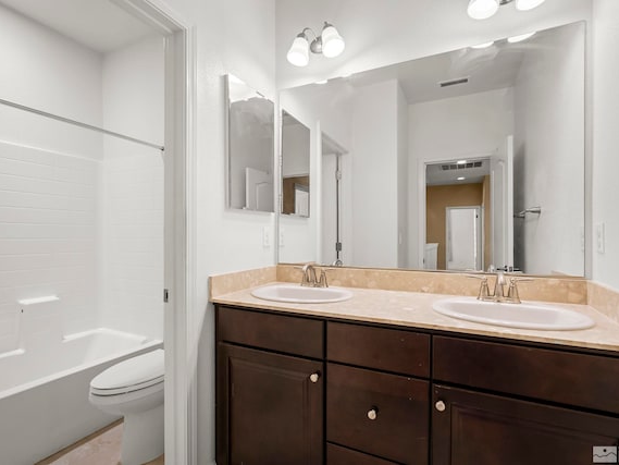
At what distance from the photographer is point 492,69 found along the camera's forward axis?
148 centimetres

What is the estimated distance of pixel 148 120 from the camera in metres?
2.41

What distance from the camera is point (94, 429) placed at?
6.16ft

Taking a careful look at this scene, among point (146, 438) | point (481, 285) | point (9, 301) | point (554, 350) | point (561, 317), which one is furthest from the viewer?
point (9, 301)

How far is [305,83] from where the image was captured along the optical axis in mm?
1910

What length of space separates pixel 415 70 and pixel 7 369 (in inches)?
123

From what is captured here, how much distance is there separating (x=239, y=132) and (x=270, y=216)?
1.72 feet

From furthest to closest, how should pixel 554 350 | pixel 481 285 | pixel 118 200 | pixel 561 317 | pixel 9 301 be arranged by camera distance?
pixel 118 200 → pixel 9 301 → pixel 481 285 → pixel 561 317 → pixel 554 350

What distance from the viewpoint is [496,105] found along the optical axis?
58.7 inches

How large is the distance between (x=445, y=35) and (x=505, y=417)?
166 centimetres

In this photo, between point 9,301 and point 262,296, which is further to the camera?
point 9,301

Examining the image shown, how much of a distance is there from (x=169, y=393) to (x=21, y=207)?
1862mm

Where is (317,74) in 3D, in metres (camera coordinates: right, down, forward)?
(0.05, -0.95, 1.88)

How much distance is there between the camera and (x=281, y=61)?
1.96m

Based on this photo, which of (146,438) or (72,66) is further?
(72,66)

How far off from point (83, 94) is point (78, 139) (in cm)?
36

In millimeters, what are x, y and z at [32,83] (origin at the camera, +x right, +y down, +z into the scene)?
(-1974, -1061, 2218)

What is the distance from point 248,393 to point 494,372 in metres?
0.98

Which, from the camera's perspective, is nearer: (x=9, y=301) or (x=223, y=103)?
(x=223, y=103)

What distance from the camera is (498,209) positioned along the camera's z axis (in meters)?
1.51

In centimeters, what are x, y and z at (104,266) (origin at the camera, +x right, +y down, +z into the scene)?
(-170, 28, 259)

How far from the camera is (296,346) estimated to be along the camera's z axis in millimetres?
1269

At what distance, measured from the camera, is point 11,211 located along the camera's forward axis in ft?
7.08
